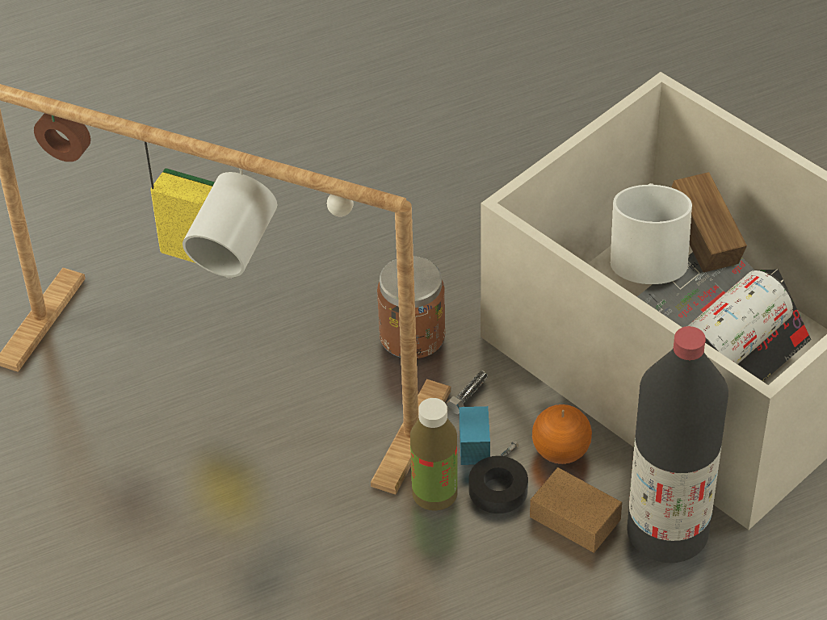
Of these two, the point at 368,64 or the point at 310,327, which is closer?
the point at 310,327

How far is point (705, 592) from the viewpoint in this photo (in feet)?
7.102

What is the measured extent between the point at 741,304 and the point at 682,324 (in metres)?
0.101

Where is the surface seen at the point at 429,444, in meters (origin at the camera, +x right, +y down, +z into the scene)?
(0.017, 0.141, 2.168)

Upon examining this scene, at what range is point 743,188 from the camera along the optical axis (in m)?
2.376

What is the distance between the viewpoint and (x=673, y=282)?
231.1cm

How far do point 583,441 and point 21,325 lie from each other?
26.84 inches

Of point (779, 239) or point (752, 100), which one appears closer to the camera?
point (779, 239)

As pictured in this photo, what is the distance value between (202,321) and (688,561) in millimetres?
648

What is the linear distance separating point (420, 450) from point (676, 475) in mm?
275

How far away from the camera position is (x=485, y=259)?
230.9cm

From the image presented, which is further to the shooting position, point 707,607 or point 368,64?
point 368,64

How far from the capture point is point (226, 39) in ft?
9.140

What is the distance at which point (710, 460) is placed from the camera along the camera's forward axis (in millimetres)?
2079

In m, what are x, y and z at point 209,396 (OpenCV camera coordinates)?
(-0.234, 0.099, 2.362)

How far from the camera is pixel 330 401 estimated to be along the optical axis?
7.719 feet

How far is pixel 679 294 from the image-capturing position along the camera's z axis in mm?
2305
